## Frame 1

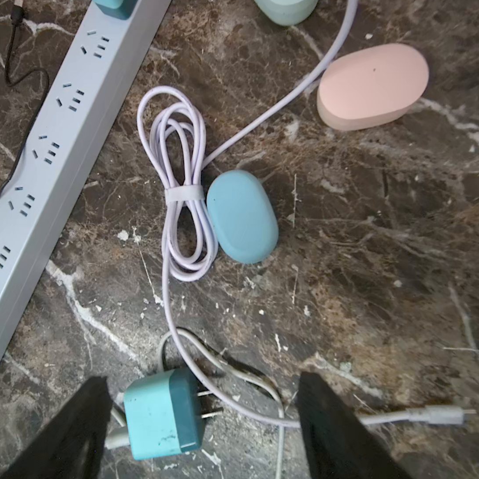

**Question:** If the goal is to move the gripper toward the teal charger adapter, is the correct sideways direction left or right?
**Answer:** left

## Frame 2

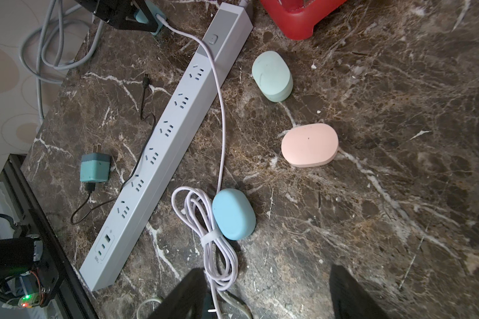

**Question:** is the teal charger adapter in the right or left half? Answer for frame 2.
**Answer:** left

